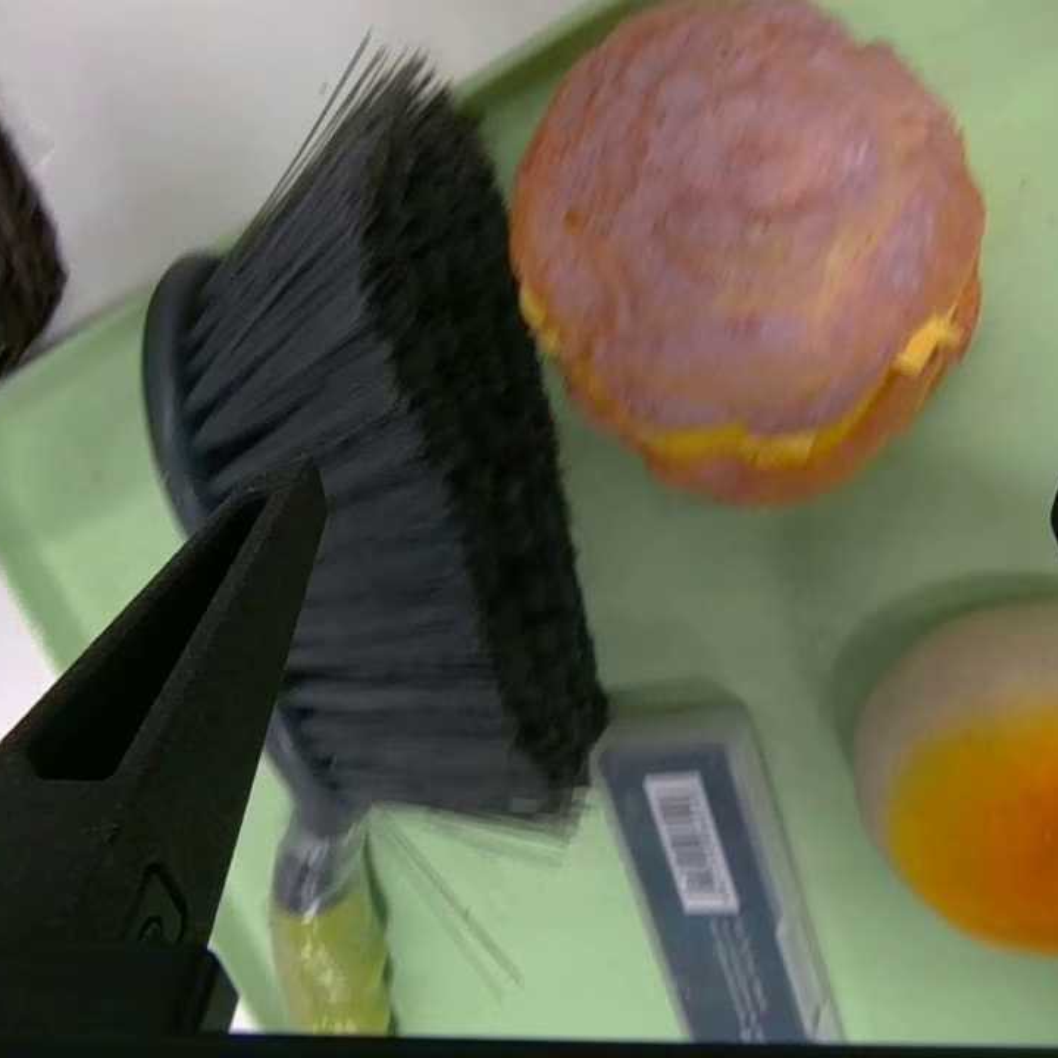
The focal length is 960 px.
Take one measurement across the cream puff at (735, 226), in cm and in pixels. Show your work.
True size ~ 7.4 cm
Edge pixels: (581, 57), (912, 422)
Size in pixels = sqrt((912 - 581)**2 + (422 - 57)**2) = 493 px
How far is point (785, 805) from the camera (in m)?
0.214
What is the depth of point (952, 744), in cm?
16.4
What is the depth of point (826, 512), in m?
0.190
